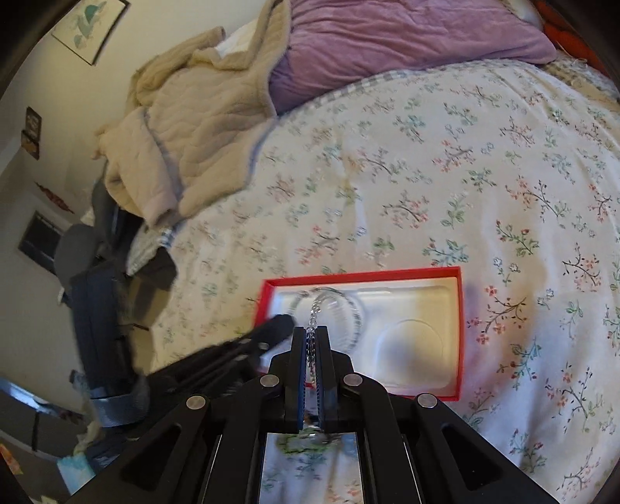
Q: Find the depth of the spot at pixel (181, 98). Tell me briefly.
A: It's about 52.3 centimeters away.
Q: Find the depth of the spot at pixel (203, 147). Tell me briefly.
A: It's about 51.1 centimeters away.
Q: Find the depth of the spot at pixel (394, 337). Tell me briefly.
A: It's about 17.1 centimeters away.
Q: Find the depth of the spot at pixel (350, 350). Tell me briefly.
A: It's about 18.2 centimeters away.
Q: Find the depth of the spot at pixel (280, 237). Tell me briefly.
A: It's about 32.9 centimeters away.
